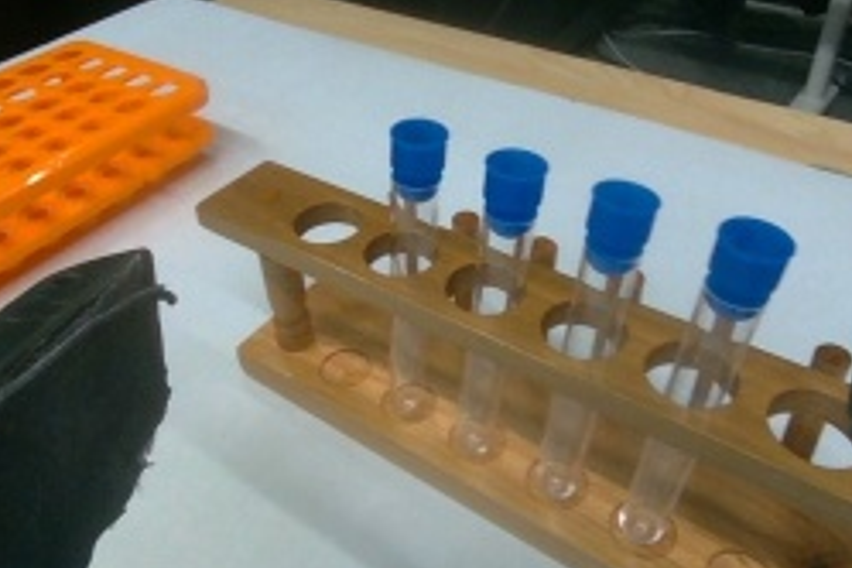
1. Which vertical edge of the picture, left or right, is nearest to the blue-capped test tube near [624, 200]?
right
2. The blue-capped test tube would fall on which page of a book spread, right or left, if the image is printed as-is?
right
